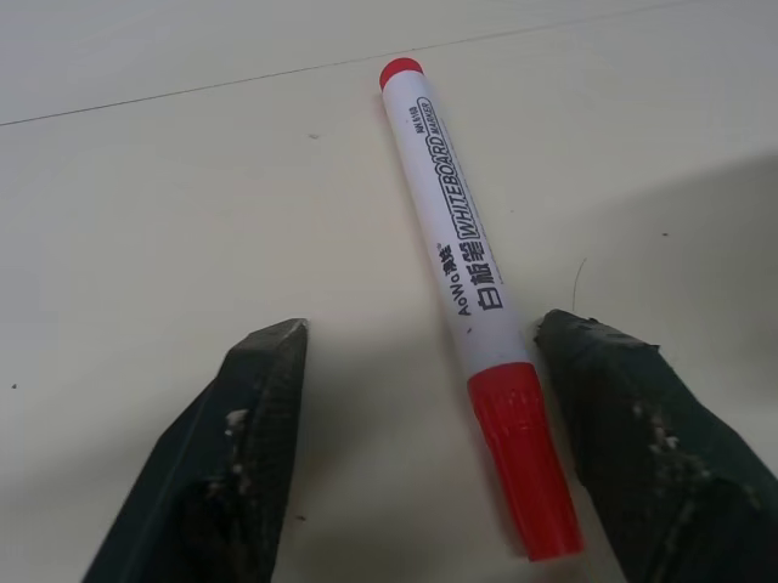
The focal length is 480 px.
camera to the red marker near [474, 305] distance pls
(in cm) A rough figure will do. 10 cm.
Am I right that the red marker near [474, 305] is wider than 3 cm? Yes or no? No.
